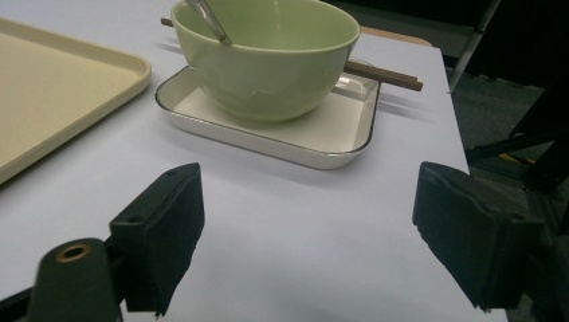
What depth would a depth sensor at the camera report for pixel x=388, y=75, in cm?
Depth: 24.2 cm.
Which one is more distant from the lens: pixel x=251, y=218 or pixel x=62, y=73?
That would be pixel x=62, y=73.
Quick one: pixel x=247, y=164 or pixel x=354, y=77, which is farther out from the camera?
Pixel x=354, y=77 is the farther one.
